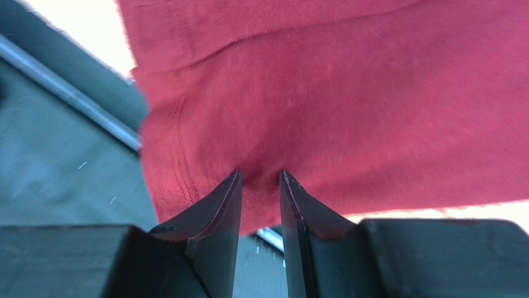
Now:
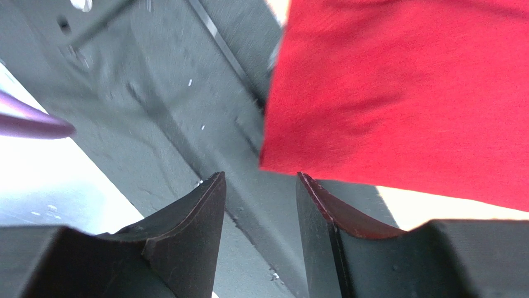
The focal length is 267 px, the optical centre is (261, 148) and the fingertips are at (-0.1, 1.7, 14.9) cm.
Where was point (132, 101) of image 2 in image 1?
[36, 198]
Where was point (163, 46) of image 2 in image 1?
[42, 142]
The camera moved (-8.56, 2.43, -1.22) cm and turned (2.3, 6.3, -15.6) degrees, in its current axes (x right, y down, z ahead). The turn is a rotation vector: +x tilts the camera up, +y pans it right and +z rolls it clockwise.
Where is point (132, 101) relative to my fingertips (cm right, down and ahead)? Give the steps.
Match in image 1: (36, 198)
Lens distortion: small
Corrected for the turn = (36, 198) rotated by (-2.3, -6.3, 15.6) degrees = (-28, 141)
Disparity in x = -28 - 132 = -160 px
Pixels from centre = -28 - 261 = -289 px
Depth = (focal length * move right - pixels from centre * move ahead) / disparity = (267 * (-8.56) - (-289) * (-1.22)) / (-160) = (-2285.52 - 352.58) / (-160) = -2638.1 / (-160) = 16.5 cm
Right of the camera = (x - centre x) * depth / focal length = (132 - 261) * 16.5 / 267 = -8.0 cm
Down from the camera = (y - centre y) * depth / focal length = (101 - 148) * 16.5 / 267 = -2.9 cm
Offset = (right, down, depth) - fingertips = (-8.0, -2.9, 16.5) - (-0.1, 1.7, 14.9) = (-7.9, -4.6, 1.6) cm
Is that point where the fingertips would close? no
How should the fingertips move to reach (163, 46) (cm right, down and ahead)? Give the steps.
Match in image 1: (42, 142)
Lens distortion: small
Corrected for the turn = (42, 142) rotated by (-2.3, -6.3, 15.6) degrees = (-1, 84)
Disparity in x = -1 - 163 = -164 px
Pixels from centre = -1 - 261 = -262 px
Depth = (focal length * move right - pixels from centre * move ahead) / disparity = (267 * (-8.56) - (-262) * (-1.22)) / (-164) = (-2285.52 - 319.64) / (-164) = -2605.16 / (-164) = 15.9 cm
Right of the camera = (x - centre x) * depth / focal length = (163 - 261) * 15.9 / 267 = -5.8 cm
Down from the camera = (y - centre y) * depth / focal length = (46 - 148) * 15.9 / 267 = -6.1 cm
Offset = (right, down, depth) - fingertips = (-5.8, -6.1, 15.9) - (-0.1, 1.7, 14.9) = (-5.7, -7.8, 1.0) cm
Is that point where the fingertips would close? no
